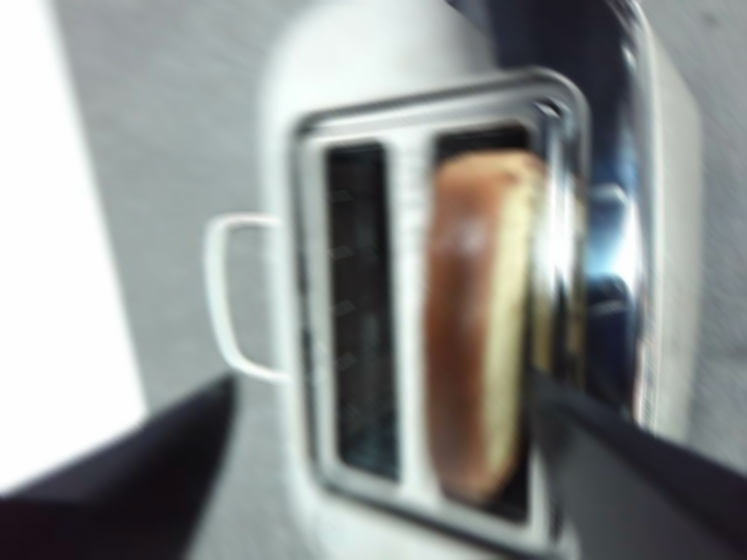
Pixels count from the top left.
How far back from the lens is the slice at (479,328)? The photo places the slice at (479,328) at a depth of 141 mm.
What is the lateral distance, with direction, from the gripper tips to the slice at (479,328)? The lateral move that lines the hand up with the slice at (479,328) is 25 mm right.
